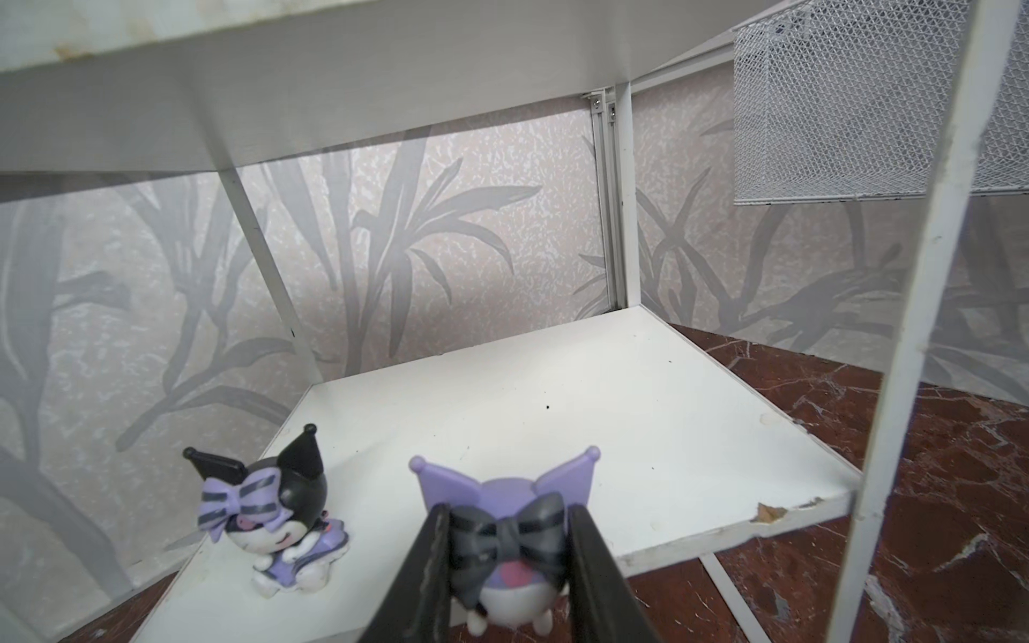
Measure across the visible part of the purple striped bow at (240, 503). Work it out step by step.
Actual size ≈ 2.8 cm
Edges: (197, 512), (278, 496)
Apparent size = √((278 − 197)² + (512 − 496)²) = 83 px
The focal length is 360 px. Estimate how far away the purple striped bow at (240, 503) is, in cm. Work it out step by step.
Depth = focal length × actual size ÷ apparent size = 360 × 2.8 ÷ 83 = 12.1 cm
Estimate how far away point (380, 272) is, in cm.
48.9
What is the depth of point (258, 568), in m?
0.139
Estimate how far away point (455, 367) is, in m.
0.285
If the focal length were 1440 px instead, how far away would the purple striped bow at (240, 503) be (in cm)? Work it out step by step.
Depth = focal length × actual size ÷ apparent size = 1440 × 2.8 ÷ 83 = 48.6 cm
